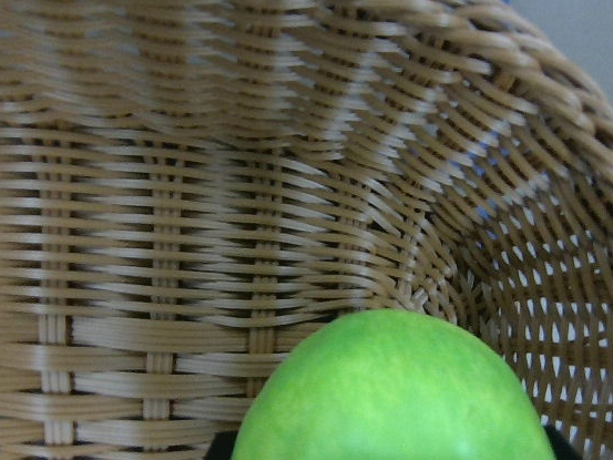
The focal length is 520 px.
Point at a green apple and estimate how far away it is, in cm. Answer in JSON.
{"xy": [392, 426], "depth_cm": 11.4}
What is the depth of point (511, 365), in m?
0.197
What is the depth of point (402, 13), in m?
0.131
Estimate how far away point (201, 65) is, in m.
0.150
